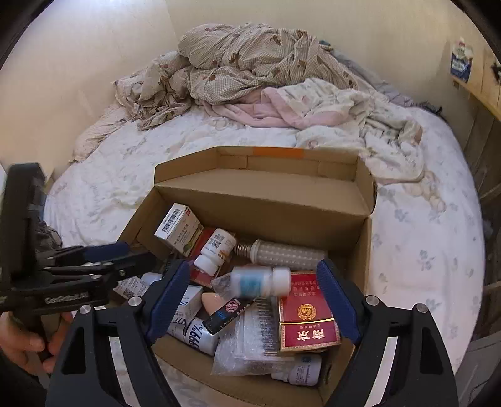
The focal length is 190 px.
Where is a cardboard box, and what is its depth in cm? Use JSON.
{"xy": [312, 198], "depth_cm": 20.1}
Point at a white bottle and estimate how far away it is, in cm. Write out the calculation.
Position in the image: (214, 252)
Endpoints: (203, 271), (227, 232)
Size in the image = √((227 - 203)² + (271 - 232)²) = 46 px
Physical size ≈ 6.0 cm
Depth = focal length · physical size / size in the image = 190 · 6.0 / 46 = 24.8 cm
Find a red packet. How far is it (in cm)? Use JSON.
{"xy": [308, 327], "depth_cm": 14.4}
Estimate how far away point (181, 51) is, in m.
0.61
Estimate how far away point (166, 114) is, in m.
0.73
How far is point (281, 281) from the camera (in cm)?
16.7
